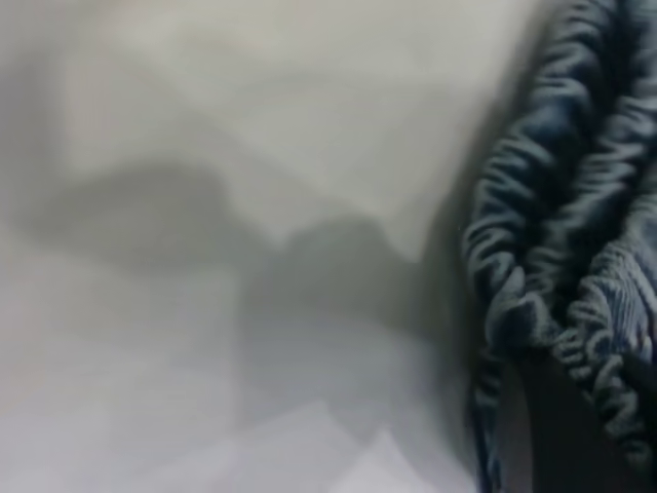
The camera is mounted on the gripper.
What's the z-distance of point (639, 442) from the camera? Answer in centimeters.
approx. 10.7 cm
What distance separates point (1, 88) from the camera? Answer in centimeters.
approx. 8.9 cm
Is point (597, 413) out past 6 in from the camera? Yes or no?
no
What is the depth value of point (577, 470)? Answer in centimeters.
approx. 8.3 cm
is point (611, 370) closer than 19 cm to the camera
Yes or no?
yes
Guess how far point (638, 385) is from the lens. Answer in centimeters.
approx. 10.8 cm
